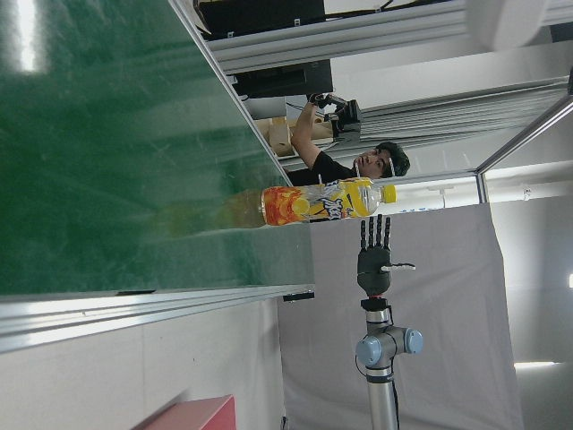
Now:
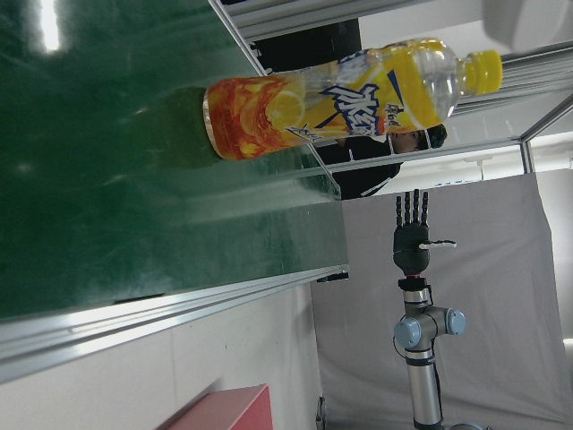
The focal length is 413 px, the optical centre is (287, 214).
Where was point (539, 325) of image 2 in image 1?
[491, 347]
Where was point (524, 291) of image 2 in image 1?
[478, 314]
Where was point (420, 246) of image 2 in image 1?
[382, 268]
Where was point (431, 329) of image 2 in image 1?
[390, 347]
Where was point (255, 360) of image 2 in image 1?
[221, 375]
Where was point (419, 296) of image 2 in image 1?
[380, 316]
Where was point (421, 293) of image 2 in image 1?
[382, 313]
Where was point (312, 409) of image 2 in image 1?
[274, 427]
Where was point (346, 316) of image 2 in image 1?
[311, 336]
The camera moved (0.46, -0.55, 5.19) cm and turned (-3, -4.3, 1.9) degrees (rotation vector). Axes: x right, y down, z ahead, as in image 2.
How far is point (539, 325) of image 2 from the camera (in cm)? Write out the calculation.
In image 1: (491, 347)
Lens distortion: small
With the camera's turn undone = (491, 347) rotated by (3, 4.3, -1.9) degrees = (532, 321)
Disparity in x = 532 − 539 = -7 px, too small to triangulate
Depth ≈ 154.8 cm
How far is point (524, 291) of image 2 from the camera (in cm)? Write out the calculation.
In image 1: (478, 314)
Lens distortion: small
With the camera's turn undone = (478, 314) rotated by (3, 4.3, -1.9) degrees = (518, 288)
Disparity in x = 518 − 524 = -6 px, too small to triangulate
Depth ≈ 156.9 cm
